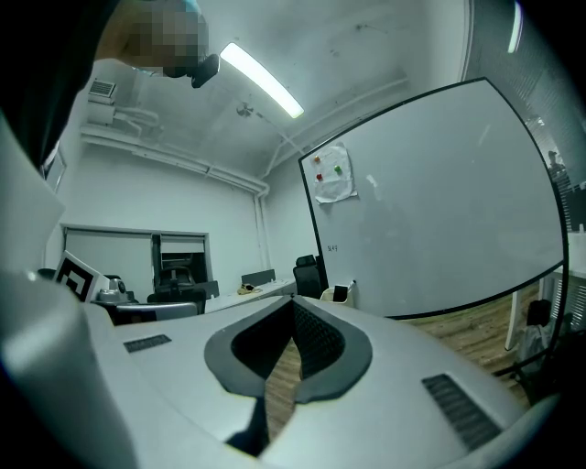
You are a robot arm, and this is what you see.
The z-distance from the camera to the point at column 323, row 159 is 0.67 meters.
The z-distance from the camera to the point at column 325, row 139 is 2.39 meters.
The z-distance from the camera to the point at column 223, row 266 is 2.18 meters.
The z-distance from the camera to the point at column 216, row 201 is 2.39 meters.
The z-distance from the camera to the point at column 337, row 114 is 2.08 meters.
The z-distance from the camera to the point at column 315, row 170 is 0.70 meters.
